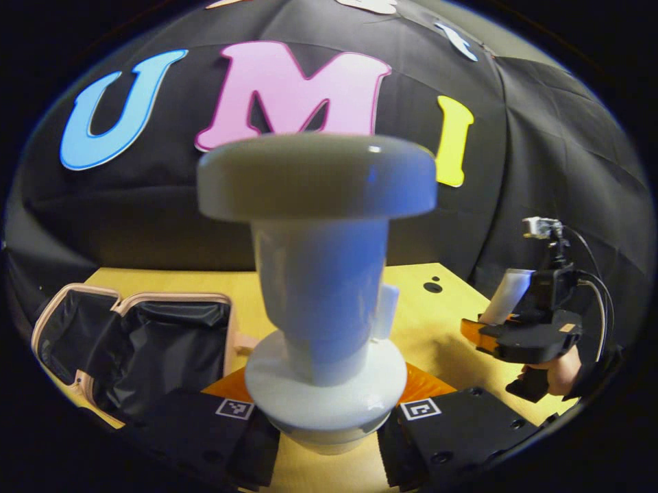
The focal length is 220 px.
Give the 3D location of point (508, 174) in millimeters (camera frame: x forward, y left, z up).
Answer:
(549, -645, 298)

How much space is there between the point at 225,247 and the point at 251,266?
0.080m

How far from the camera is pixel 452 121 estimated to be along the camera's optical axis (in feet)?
1.381

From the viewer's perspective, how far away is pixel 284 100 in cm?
30.3

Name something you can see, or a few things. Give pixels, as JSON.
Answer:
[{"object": "creased black cloth wall", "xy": [550, 150]}, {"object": "light wooden table", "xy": [419, 321]}]

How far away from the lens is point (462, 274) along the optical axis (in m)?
0.750

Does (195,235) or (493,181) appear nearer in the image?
(195,235)

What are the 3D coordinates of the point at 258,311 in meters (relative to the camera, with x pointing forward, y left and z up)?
(0.379, 0.133, -0.137)

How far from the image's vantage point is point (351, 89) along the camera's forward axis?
12.73 inches

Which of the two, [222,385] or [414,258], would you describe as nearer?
[222,385]

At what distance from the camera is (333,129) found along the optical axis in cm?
36.0

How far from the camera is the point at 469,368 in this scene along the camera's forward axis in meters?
0.281

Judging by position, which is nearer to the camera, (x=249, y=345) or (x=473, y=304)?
(x=249, y=345)

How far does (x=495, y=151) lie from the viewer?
0.514 metres

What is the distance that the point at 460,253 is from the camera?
681mm

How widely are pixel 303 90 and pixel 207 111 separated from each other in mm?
177

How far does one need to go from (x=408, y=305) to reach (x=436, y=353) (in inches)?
6.35

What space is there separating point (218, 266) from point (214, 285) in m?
0.057
